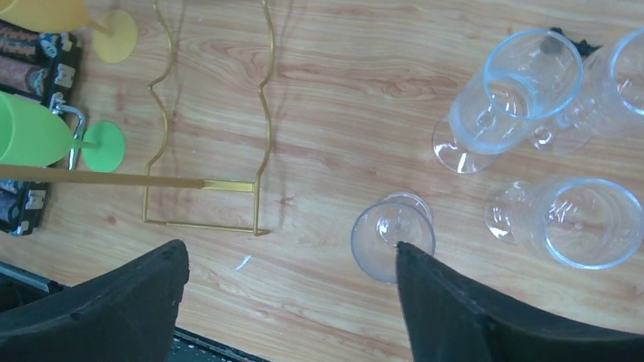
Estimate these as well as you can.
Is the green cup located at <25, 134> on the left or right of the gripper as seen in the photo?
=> left
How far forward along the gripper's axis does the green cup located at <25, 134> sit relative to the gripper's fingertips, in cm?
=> roughly 22.6 cm
